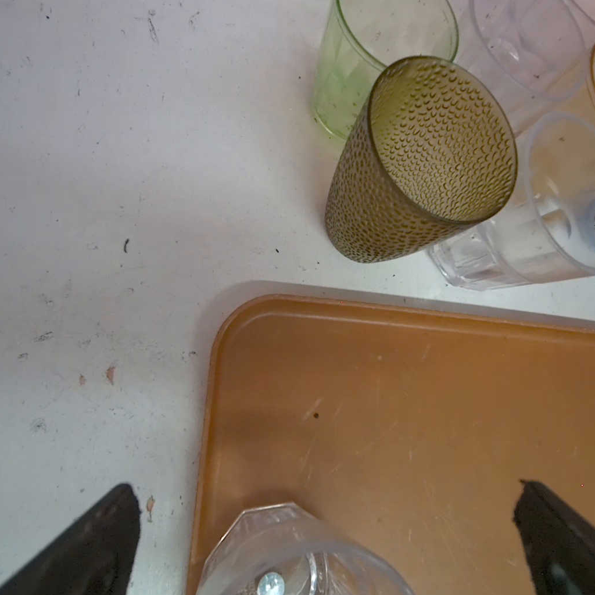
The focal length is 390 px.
<question>Is the smooth orange-brown tray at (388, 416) less than 320 mm away from the gripper tips or not? Yes or no?</question>
<answer>yes</answer>
